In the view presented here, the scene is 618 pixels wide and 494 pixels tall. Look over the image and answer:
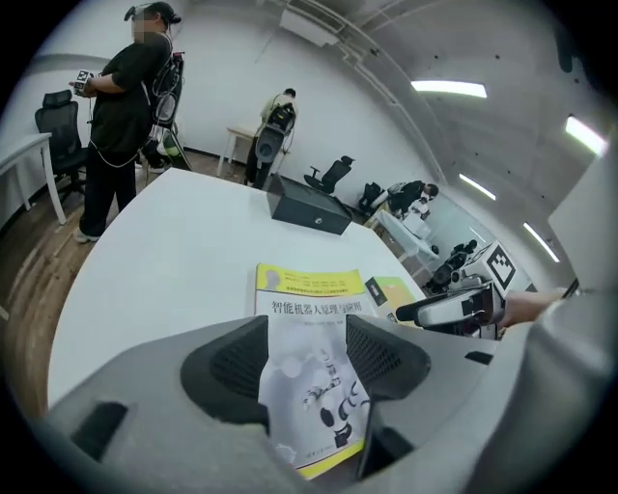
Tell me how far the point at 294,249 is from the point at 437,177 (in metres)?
6.39

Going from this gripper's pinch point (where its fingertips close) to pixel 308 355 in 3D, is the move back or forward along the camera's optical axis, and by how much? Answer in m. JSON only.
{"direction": "forward", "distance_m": 0.041}

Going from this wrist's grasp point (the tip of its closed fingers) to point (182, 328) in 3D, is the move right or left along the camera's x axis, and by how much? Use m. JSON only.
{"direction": "left", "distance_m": 0.144}

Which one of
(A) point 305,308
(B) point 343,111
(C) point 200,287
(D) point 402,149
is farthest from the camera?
(D) point 402,149

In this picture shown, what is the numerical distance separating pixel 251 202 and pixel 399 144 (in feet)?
14.70

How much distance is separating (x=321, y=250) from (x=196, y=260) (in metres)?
0.26

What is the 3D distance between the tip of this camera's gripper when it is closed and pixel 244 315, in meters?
0.11

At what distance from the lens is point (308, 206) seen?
1.183 ft

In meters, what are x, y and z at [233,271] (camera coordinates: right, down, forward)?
(-0.112, 0.040, 0.202)

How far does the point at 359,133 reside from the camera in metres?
2.74

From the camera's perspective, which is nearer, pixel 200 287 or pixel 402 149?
pixel 200 287

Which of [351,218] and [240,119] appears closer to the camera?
[351,218]

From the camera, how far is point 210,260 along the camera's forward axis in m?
0.20

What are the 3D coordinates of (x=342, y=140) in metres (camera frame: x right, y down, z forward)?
(0.757, -2.343, 2.797)

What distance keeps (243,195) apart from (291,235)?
18.2cm

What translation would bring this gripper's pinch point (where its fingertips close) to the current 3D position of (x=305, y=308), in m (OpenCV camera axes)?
(-0.012, 0.038, 0.092)

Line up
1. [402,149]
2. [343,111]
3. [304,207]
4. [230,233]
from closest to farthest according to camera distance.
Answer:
[230,233], [304,207], [343,111], [402,149]

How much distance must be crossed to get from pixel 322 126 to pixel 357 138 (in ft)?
2.93

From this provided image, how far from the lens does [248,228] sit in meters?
0.29

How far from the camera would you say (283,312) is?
7.12 inches

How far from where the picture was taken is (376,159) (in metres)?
3.24

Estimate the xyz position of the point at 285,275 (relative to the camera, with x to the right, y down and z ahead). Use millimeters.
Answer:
(-36, 48, 227)

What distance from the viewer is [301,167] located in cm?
304.6

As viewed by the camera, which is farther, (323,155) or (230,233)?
(323,155)

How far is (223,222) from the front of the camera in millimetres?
264

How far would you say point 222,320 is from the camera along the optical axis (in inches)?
5.80

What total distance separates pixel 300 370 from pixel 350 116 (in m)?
3.82
